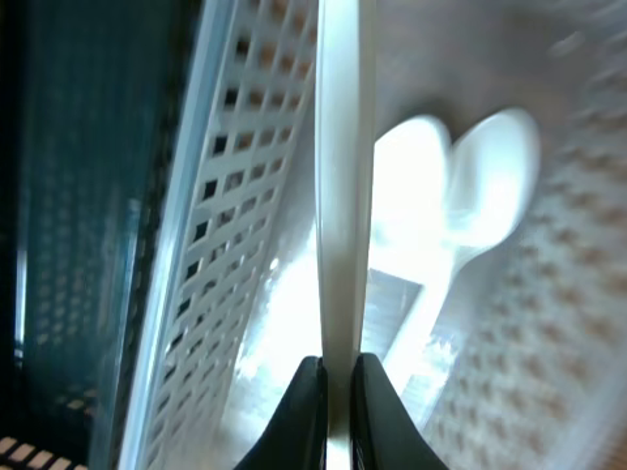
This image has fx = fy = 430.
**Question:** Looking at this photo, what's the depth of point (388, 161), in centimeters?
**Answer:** 17.2

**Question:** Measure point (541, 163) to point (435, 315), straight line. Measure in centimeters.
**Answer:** 8.2

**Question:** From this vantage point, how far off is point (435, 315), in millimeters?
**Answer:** 201

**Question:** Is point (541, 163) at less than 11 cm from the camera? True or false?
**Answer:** false

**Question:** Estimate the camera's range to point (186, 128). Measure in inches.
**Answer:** 4.4

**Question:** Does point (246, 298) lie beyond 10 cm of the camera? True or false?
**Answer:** true

